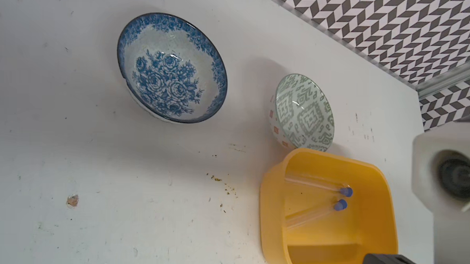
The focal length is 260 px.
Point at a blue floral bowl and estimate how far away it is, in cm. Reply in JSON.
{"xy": [172, 68], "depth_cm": 33.1}
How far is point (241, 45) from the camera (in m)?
0.44
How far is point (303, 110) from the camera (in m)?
0.45
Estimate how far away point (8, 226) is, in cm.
23.0
